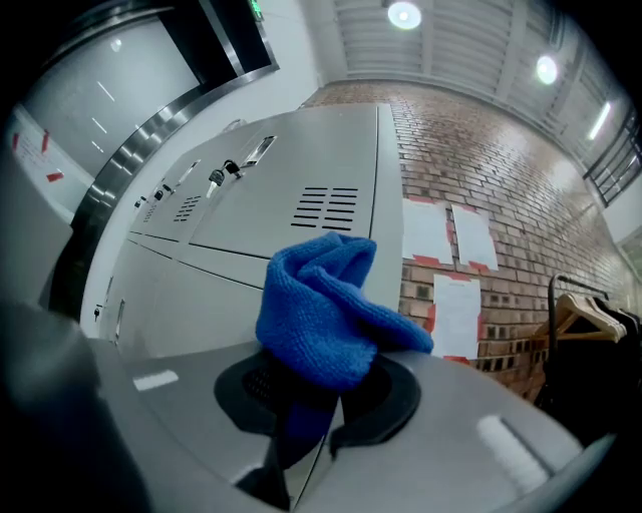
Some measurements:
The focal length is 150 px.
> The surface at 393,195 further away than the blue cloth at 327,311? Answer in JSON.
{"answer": true}
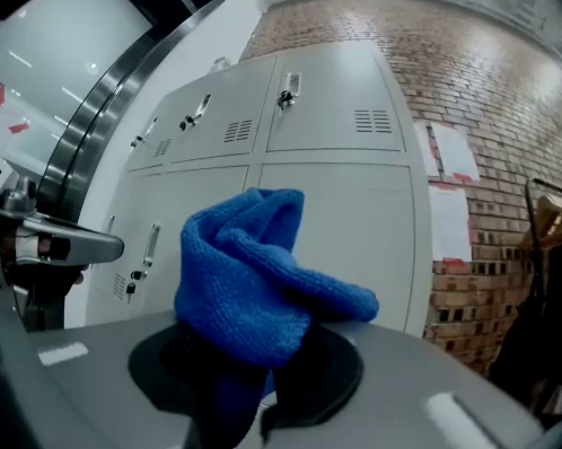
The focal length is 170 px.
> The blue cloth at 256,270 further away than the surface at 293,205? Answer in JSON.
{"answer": false}
